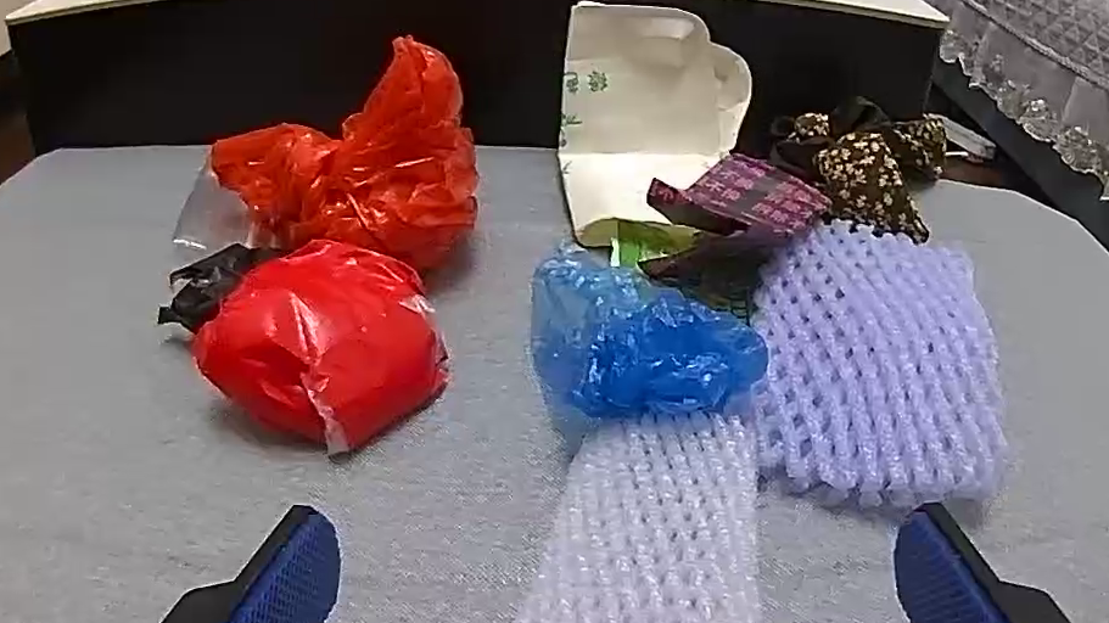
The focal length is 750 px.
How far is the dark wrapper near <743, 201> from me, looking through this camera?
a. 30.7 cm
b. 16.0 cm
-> a
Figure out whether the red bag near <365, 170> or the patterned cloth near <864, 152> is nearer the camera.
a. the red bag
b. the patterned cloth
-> a
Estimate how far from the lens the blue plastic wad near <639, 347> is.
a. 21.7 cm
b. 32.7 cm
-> a
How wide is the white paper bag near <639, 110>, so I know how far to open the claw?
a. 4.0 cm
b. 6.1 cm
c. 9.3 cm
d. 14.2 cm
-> c
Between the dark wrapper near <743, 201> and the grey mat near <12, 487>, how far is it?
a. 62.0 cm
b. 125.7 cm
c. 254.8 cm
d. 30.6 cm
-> d
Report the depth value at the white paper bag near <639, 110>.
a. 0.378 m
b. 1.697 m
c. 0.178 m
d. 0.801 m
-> a
